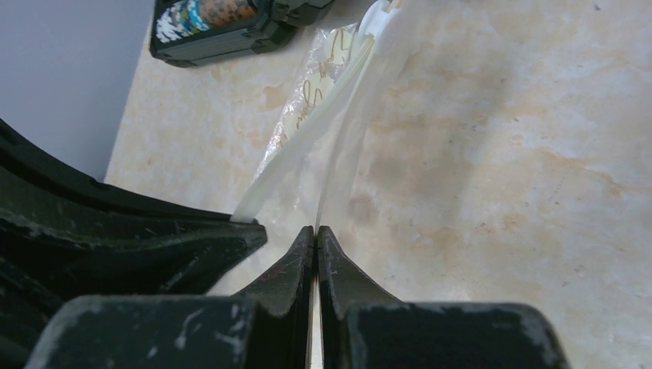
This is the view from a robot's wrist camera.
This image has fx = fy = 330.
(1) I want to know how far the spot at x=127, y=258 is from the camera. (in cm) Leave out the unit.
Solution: 12.1
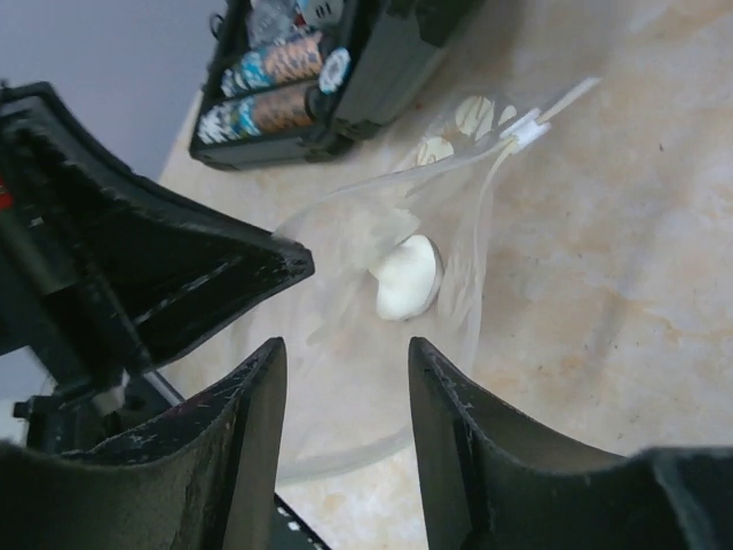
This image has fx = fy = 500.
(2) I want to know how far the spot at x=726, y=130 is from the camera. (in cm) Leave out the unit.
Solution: 29.9
